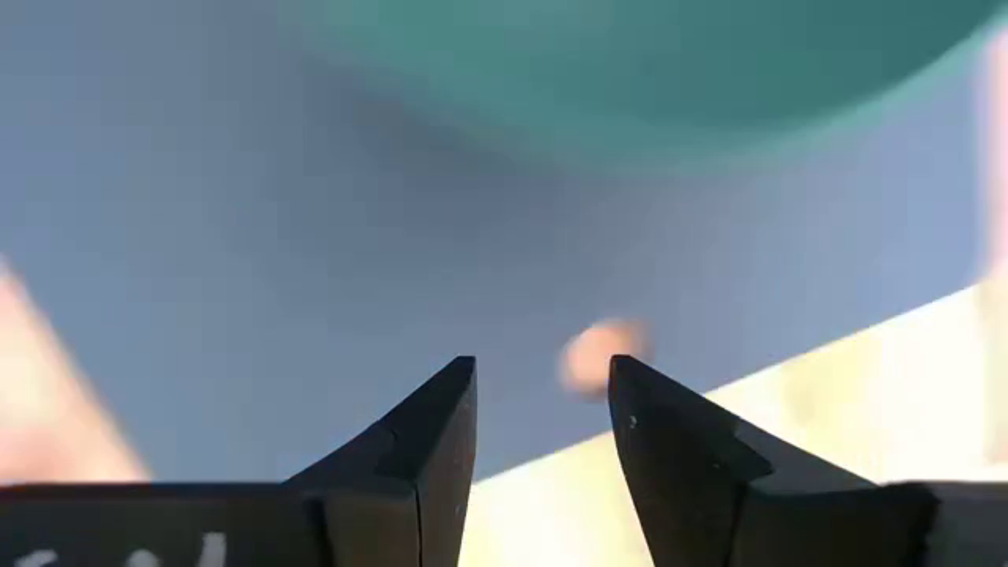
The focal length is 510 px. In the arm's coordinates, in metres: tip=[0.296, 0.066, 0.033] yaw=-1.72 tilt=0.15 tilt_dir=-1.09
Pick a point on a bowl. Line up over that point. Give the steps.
Bowl: at (630, 63)
Spot straight below the gripper: (517, 312)
Error right in the image ≈ 0.029 m
Error up in the image ≈ 0.069 m
Image right, in the arm's axes = (cos(yaw), sin(yaw)) = (cos(-1.72), sin(-1.72)) = (-0.149, -0.989)
Image up, in the arm's axes = (-sin(yaw), cos(yaw)) = (0.989, -0.149)
Move = error right · image right + error up · image up = 0.029 · (-0.149, -0.989) + 0.069 · (0.989, -0.149) = (0.064, -0.039) m
New position = tip + move = (0.296, 0.066) + (0.064, -0.039) = (0.360, 0.027) m
Length of the move = √(0.064² + (-0.039)²) = 0.075 m
Lined up before the move (within 0.02 m)? 0.075 ≥ 0.02, so no
